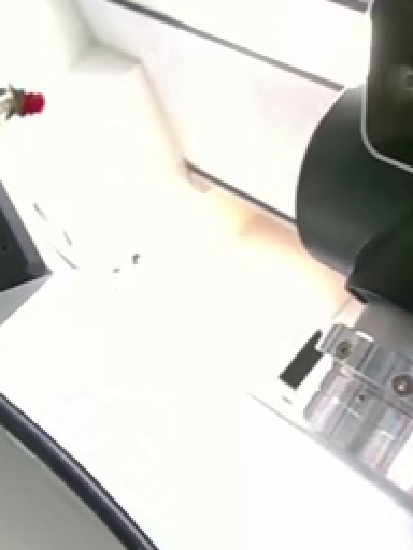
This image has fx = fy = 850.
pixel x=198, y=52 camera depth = 2.98 m.
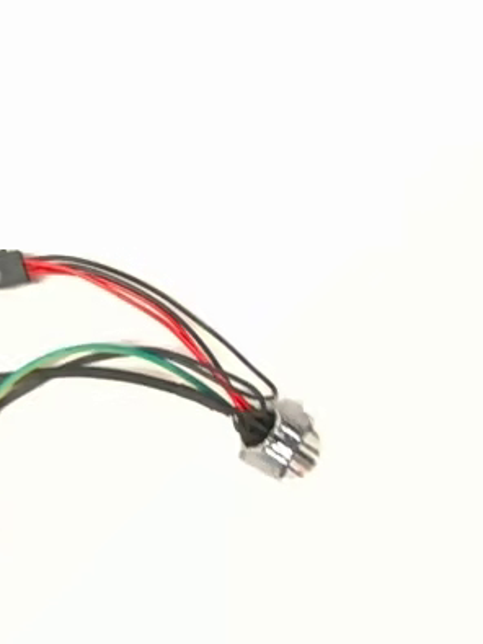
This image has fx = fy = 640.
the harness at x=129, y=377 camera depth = 0.28 m.
